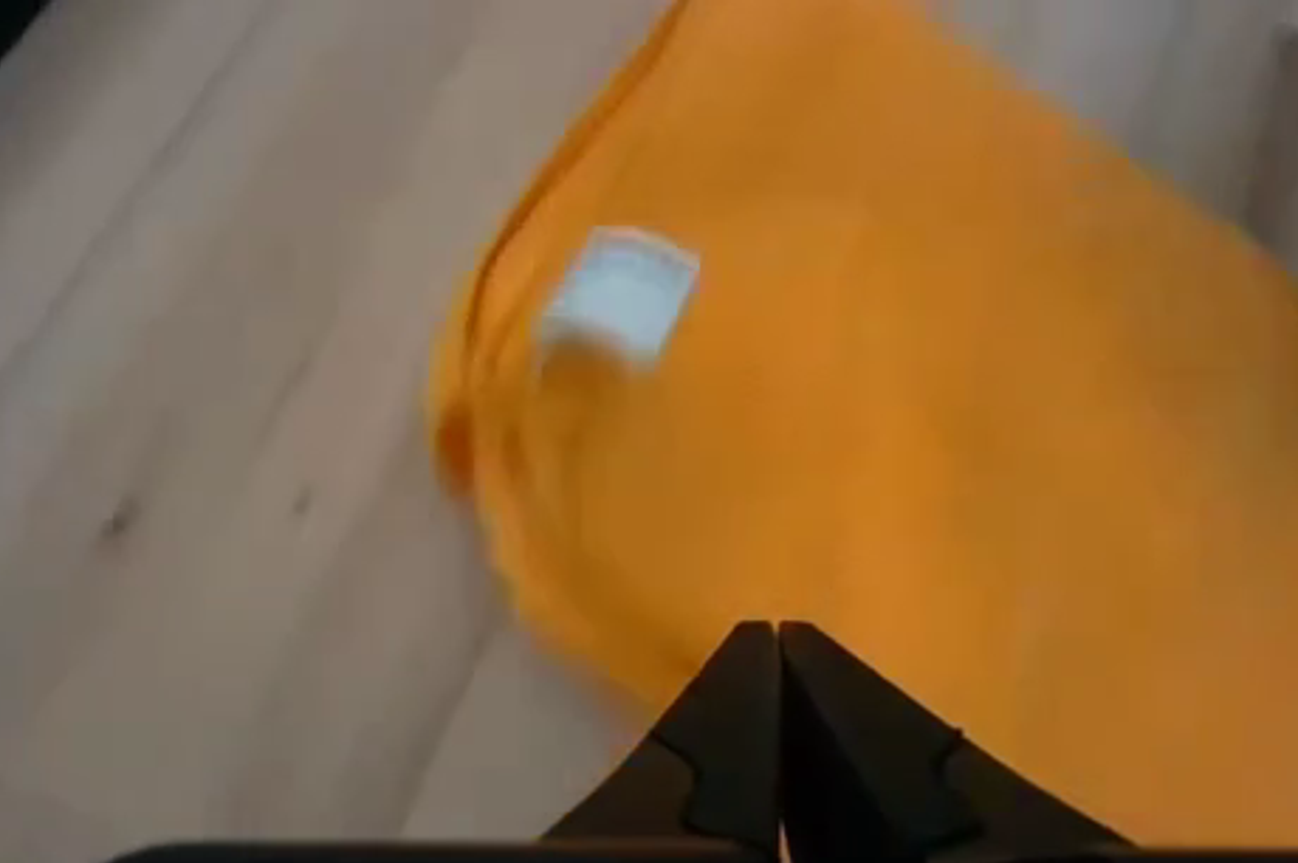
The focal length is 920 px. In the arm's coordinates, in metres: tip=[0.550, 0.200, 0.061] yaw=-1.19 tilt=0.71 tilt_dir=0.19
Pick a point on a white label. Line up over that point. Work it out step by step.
White label: at (622, 297)
Spot straight below the gripper: (716, 728)
Gap right in the image ~ -0.020 m
Gap up in the image ~ 0.074 m
Image right, in the arm's axes = (cos(yaw), sin(yaw)) = (cos(-1.19), sin(-1.19)) = (0.372, -0.928)
Image up, in the arm's axes = (-sin(yaw), cos(yaw)) = (0.928, 0.372)
Move = gap right * image right + gap up * image up = -0.020 * (0.372, -0.928) + 0.074 * (0.928, 0.372) = (0.061, 0.046) m
Target = tip + move = (0.550, 0.200) + (0.061, 0.046) = (0.611, 0.246) m
Length of the move = sqrt(0.061**2 + 0.046**2) = 0.076 m
Lined up before moving (within 0.02 m)? 0.076 >= 0.02, so no
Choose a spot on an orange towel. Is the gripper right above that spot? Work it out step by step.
Orange towel: at (960, 449)
Spot straight below the gripper: (716, 728)
Gap right in the image ~ 0.047 m
Gap up in the image ~ 0.053 m
Image right, in the arm's axes = (cos(yaw), sin(yaw)) = (cos(-1.19), sin(-1.19)) = (0.372, -0.928)
Image up, in the arm's axes = (-sin(yaw), cos(yaw)) = (0.928, 0.372)
Move = gap right * image right + gap up * image up = 0.047 * (0.372, -0.928) + 0.053 * (0.928, 0.372) = (0.067, -0.024) m
Target = tip + move = (0.550, 0.200) + (0.067, -0.024) = (0.617, 0.176) m
Length of the move = sqrt(0.067**2 + (-0.024)**2) = 0.071 m
Lined up (within 0.02 m)? 0.071 >= 0.02, so no
